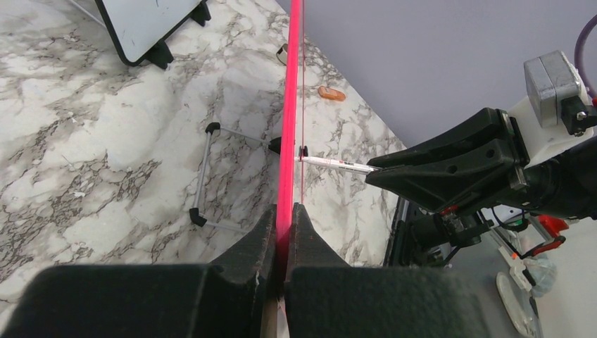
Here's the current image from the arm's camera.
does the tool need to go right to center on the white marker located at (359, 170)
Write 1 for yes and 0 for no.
1

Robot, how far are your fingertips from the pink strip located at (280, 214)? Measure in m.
0.034 m

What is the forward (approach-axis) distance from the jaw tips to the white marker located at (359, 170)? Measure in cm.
12.1 cm

